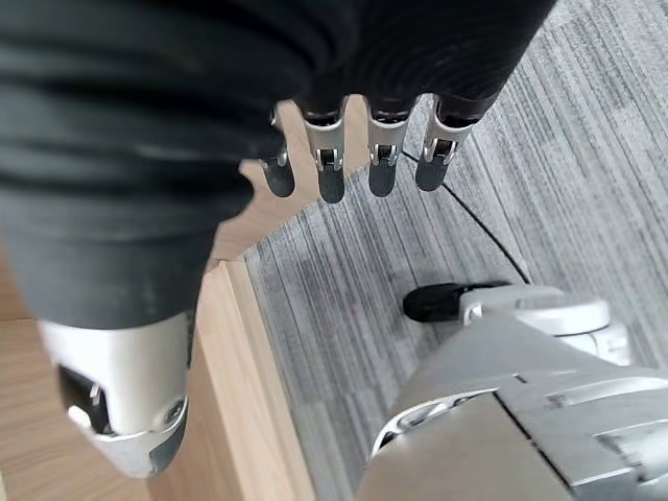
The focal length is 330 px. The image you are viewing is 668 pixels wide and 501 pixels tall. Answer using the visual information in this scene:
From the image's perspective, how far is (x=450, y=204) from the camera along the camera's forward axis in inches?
22.77

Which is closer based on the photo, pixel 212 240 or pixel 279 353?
pixel 212 240

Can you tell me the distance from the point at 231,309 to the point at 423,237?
38.6cm

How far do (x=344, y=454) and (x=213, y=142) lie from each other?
684mm

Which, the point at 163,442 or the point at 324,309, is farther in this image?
the point at 324,309

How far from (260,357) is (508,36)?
630 millimetres

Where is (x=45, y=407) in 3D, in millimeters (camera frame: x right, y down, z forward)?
(-482, 249, 581)

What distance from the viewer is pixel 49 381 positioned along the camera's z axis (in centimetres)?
60.2

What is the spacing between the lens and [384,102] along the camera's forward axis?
0.114 metres

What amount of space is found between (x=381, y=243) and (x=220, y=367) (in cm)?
39.1

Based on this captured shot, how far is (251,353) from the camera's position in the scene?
2.031 ft

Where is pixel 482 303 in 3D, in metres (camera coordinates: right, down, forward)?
(0.164, 0.036, 0.325)

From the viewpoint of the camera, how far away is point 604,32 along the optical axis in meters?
0.511

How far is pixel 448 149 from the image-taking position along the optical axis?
0.147 m

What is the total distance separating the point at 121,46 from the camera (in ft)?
0.123

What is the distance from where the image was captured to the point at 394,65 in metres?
0.068

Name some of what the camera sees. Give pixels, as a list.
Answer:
- grey carpet [586,157]

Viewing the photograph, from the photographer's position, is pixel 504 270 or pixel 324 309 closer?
pixel 504 270
